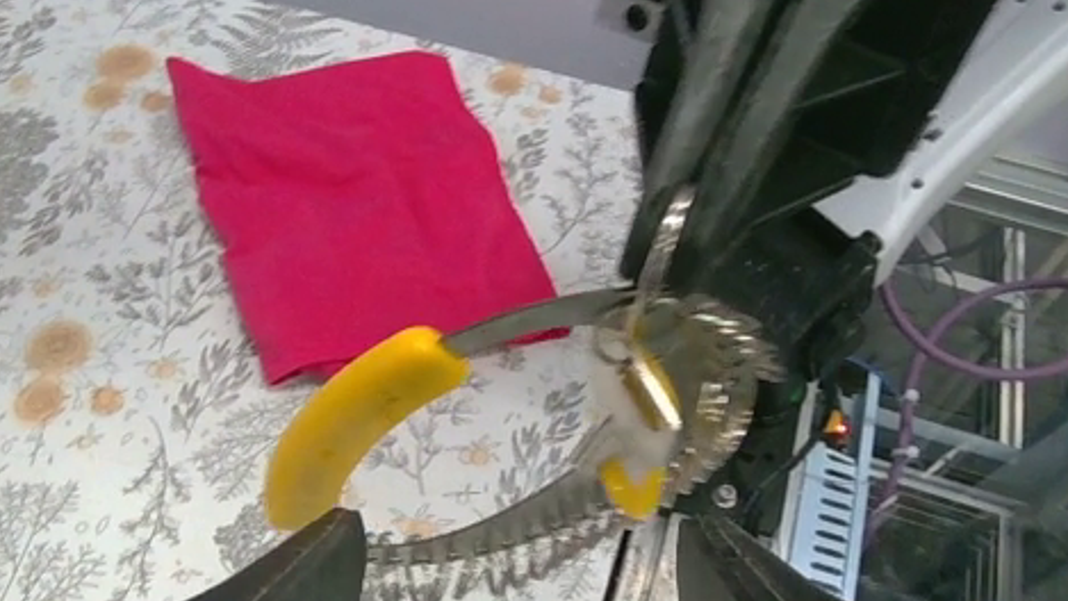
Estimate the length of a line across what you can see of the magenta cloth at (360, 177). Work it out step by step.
Physical size ~ 20.8 cm
Edge pixels: (215, 228), (488, 134)
Size in the image = sqrt((488 - 215)**2 + (228 - 134)**2) = 289 px
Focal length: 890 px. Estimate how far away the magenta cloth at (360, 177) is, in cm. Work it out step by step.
Depth = focal length * physical size / size in the image = 890 * 20.8 / 289 = 64.1 cm
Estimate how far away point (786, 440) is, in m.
0.535
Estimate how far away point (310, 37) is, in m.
0.726
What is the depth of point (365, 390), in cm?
15.7
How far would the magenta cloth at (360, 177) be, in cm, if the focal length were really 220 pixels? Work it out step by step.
Depth = focal length * physical size / size in the image = 220 * 20.8 / 289 = 15.8 cm
